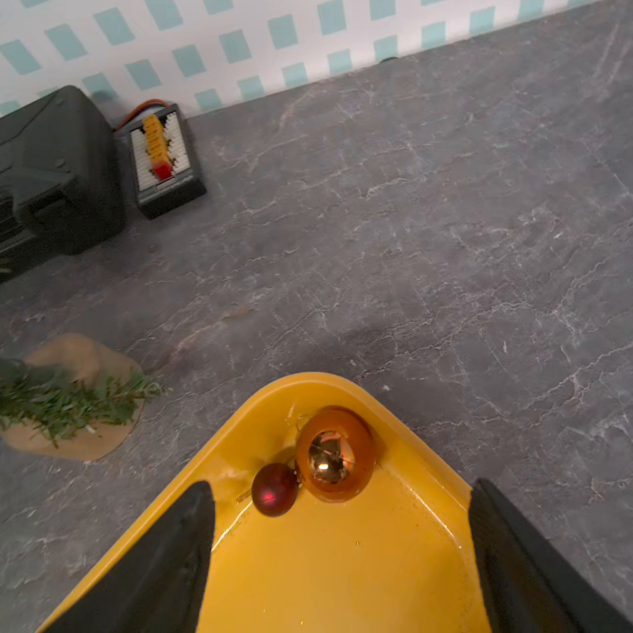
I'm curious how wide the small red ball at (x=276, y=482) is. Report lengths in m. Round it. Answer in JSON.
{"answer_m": 0.03}

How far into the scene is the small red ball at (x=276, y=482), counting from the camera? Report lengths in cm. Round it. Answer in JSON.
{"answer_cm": 21}

